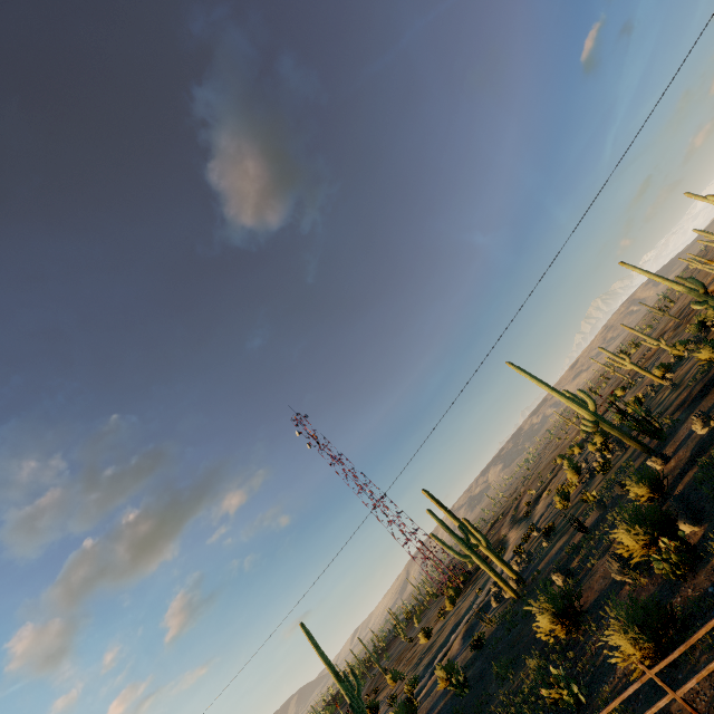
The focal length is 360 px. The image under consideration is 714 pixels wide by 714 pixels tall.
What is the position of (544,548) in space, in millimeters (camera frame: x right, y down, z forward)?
(15336, 15609, 29125)

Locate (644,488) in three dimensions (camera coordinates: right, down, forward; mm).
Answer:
(13214, 6030, 16422)

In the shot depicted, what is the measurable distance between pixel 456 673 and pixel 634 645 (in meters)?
16.4

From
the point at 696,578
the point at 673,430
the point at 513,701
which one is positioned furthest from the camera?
the point at 673,430

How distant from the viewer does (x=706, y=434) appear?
17516 mm

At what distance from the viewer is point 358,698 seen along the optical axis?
23281 millimetres

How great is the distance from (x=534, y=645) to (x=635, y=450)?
18.9 m

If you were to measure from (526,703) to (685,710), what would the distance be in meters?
9.00

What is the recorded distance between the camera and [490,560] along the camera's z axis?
6644cm

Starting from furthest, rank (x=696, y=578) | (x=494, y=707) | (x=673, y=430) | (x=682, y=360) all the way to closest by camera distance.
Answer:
1. (x=682, y=360)
2. (x=673, y=430)
3. (x=494, y=707)
4. (x=696, y=578)

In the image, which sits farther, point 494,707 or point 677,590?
point 494,707

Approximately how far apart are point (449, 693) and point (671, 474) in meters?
19.0

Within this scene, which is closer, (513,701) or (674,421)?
(513,701)

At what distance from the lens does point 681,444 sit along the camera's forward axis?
1986 cm

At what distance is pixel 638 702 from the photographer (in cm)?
842

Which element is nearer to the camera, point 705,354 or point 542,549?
point 705,354

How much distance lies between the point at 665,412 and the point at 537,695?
83.1ft

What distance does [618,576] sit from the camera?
1361cm

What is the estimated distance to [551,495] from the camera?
57.4 metres

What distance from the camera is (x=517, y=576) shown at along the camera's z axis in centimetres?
2766

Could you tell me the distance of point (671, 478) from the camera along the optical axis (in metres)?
17.5

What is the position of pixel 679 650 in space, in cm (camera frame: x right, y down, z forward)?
(621, 565, 687)

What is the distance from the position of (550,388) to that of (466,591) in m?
53.1
